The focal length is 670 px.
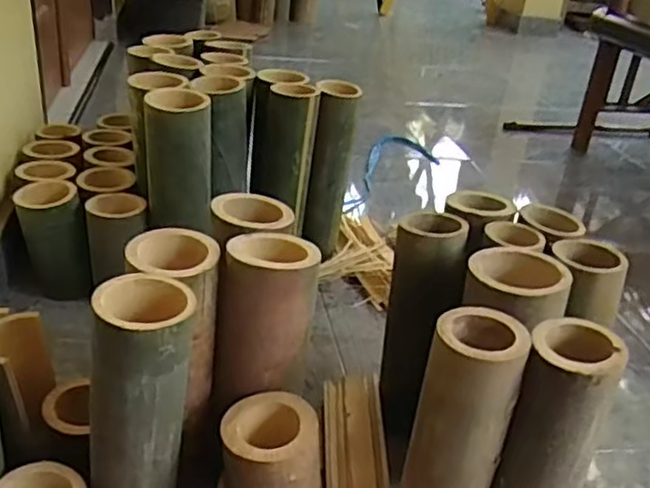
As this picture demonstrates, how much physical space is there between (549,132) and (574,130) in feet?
0.302

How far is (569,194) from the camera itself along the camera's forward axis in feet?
6.659

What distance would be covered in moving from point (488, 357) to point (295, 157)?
57.1 cm

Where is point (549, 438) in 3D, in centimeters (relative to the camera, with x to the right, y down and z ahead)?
(19.5, 16.9, 58.4)

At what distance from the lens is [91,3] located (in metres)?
2.484

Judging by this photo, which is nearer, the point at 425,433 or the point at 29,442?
the point at 425,433

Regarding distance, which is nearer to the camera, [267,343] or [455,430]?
[455,430]

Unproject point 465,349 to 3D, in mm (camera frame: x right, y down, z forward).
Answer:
(117, 87, 558)

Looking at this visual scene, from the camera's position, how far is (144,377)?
1.863 feet

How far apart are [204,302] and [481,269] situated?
28.3 cm

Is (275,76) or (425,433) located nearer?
(425,433)

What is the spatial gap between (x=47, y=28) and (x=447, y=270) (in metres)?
1.534

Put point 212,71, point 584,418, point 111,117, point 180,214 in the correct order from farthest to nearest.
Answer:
point 111,117 > point 212,71 > point 180,214 > point 584,418

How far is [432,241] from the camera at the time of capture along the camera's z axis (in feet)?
2.458

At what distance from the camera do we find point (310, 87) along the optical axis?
102.2 centimetres

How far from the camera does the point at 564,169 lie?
6.580 feet

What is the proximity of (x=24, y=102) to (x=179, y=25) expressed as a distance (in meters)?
1.658

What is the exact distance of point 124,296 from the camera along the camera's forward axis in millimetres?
574

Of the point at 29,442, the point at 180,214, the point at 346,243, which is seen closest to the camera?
the point at 29,442

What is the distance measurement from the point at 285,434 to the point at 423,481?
135mm

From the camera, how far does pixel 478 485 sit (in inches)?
24.33

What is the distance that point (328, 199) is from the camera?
1116 mm

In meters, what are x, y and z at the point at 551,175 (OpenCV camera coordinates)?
(0.690, -0.210, 2.054)
